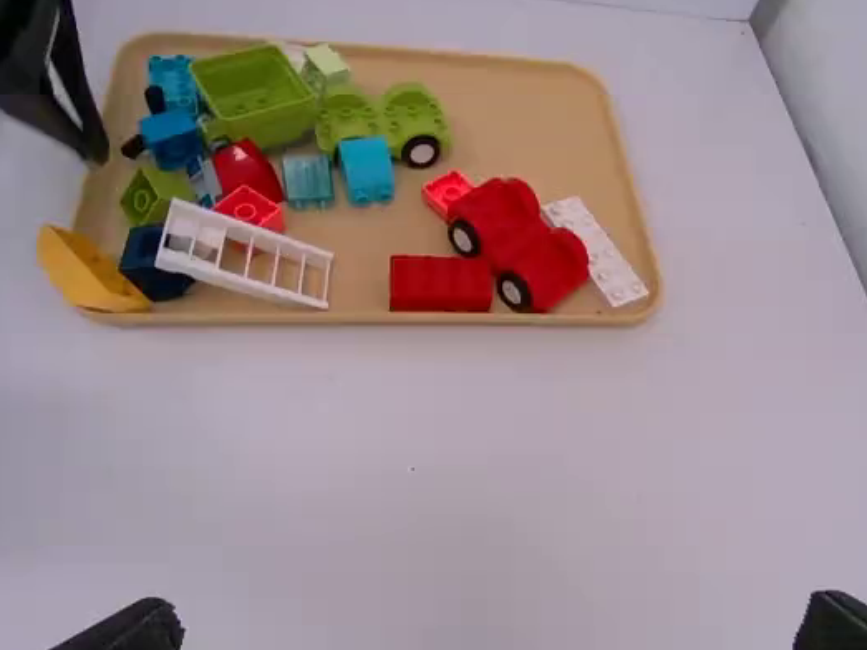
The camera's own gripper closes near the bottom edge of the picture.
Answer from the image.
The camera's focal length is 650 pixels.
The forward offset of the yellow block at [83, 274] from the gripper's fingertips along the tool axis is 27.3 cm.
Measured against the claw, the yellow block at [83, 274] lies left.
